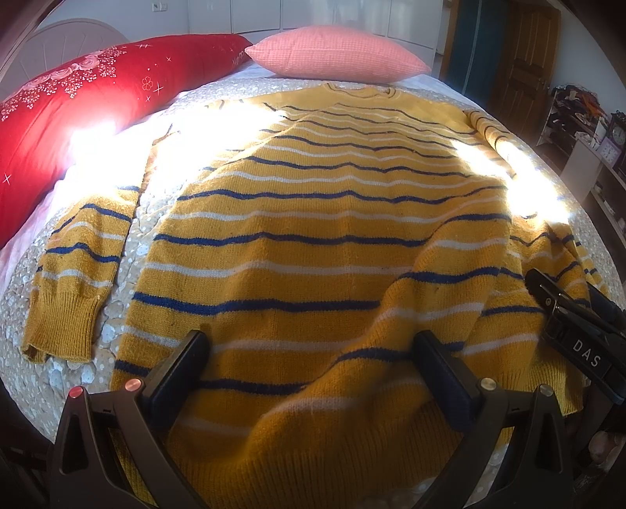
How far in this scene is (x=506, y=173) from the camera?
21.5 centimetres

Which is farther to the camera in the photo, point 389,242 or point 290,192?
point 290,192

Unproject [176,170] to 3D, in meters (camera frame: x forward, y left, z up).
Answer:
(0.200, 0.138, 0.091)

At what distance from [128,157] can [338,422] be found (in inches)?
14.17

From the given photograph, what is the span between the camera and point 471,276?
4.37 inches

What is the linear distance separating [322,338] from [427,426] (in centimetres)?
6.4

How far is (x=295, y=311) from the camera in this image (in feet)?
0.369

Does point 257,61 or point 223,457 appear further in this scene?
point 257,61

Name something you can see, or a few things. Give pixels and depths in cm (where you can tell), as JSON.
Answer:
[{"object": "mustard-yellow sweater", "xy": [313, 219], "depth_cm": 14.7}, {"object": "red pillow", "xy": [78, 117]}, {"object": "pink pillow", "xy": [336, 51]}]

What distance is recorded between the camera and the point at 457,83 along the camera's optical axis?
2.152m

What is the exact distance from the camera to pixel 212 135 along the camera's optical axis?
248mm

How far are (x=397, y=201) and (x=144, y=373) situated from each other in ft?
0.608

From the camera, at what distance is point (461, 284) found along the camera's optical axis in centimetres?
11.1

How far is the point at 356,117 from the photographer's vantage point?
0.841 ft

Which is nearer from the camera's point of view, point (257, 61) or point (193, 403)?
point (193, 403)

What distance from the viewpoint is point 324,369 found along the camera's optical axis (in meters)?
0.097

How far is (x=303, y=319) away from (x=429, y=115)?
376mm

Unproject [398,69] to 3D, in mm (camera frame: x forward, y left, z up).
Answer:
(402, -197, 449)
